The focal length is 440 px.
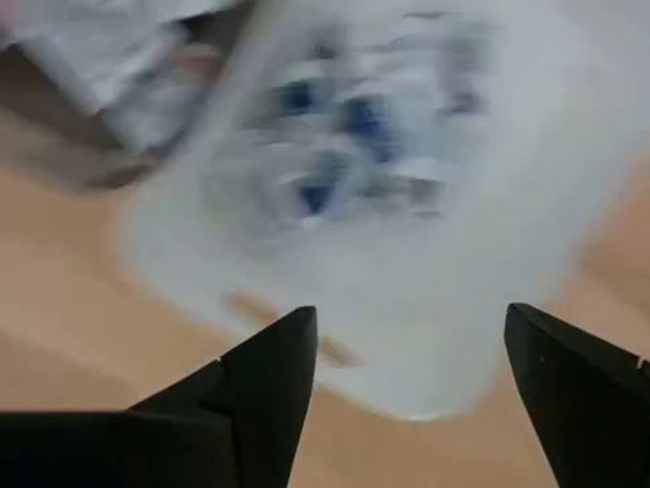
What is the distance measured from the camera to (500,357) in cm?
23.6

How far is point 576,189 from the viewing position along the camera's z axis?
0.215 meters

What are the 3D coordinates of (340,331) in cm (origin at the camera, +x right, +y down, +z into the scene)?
(0.9, 4.7, 23.5)

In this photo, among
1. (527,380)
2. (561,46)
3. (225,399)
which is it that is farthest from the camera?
(561,46)

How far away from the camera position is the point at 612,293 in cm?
22.6

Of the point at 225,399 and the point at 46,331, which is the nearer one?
the point at 225,399

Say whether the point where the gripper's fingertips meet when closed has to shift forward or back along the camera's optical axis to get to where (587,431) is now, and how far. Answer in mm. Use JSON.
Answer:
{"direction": "back", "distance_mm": 39}

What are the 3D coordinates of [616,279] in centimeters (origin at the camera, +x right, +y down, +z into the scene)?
(15.9, 2.0, 22.4)

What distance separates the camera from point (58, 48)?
198 millimetres

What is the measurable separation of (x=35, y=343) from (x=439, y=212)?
0.717 feet

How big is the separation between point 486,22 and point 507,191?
8.1 centimetres

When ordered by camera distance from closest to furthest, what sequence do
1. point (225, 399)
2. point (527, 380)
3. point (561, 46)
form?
point (225, 399), point (527, 380), point (561, 46)

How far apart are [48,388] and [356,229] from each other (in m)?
0.183

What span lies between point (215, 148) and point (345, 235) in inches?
2.98

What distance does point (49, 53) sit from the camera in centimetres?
20.0

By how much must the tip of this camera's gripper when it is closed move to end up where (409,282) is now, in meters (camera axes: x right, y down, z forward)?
(0.024, 0.001, 0.120)

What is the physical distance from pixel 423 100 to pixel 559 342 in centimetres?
15.7

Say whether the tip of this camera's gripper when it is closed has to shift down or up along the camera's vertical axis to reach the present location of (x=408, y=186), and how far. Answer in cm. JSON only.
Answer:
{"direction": "up", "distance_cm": 4.8}

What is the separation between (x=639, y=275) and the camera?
224 millimetres

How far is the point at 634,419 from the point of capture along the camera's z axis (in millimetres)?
57

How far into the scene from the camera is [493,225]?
0.220 metres

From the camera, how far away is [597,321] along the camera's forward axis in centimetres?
23.0

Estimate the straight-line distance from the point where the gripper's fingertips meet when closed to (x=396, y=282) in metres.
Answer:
0.122

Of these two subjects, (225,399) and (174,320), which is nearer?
(225,399)

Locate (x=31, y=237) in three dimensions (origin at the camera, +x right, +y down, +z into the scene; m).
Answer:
(-0.144, -0.003, 0.229)

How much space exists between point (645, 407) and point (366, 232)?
0.172 metres

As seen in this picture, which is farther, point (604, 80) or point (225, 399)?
point (604, 80)
